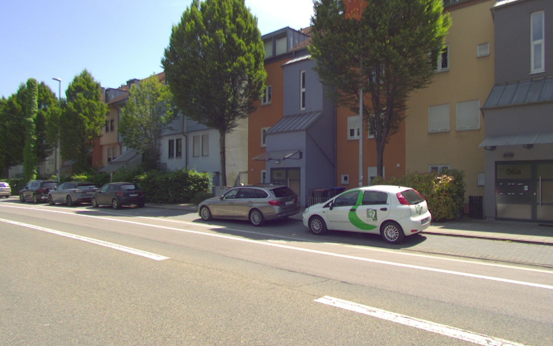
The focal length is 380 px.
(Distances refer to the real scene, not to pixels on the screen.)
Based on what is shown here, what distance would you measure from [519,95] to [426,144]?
188 inches

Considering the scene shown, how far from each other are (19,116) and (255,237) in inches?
1546

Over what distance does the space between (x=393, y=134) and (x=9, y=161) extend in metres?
45.8

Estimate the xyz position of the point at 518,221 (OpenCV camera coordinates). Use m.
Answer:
(8.30, 1.62, 12.90)

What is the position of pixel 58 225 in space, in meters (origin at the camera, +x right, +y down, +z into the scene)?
(-7.34, 1.72, 13.16)

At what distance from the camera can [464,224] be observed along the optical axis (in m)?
13.1

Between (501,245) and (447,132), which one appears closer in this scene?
(501,245)

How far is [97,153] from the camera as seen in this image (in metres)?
40.3

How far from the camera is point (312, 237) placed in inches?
472

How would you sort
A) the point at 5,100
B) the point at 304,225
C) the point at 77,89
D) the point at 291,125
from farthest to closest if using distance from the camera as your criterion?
1. the point at 5,100
2. the point at 77,89
3. the point at 291,125
4. the point at 304,225

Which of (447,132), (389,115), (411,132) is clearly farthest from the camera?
(411,132)

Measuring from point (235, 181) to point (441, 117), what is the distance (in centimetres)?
1481

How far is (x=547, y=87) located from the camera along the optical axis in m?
13.1

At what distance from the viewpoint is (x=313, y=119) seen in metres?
20.4

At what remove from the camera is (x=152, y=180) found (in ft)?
81.5

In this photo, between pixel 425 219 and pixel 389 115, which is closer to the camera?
pixel 425 219

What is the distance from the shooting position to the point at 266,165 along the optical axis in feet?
81.8

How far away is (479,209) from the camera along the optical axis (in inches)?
548

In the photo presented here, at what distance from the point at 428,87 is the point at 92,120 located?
28.9 metres

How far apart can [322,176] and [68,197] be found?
656 inches

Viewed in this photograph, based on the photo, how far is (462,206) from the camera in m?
13.4

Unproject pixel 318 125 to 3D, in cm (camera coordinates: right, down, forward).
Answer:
(222, -241, 2025)
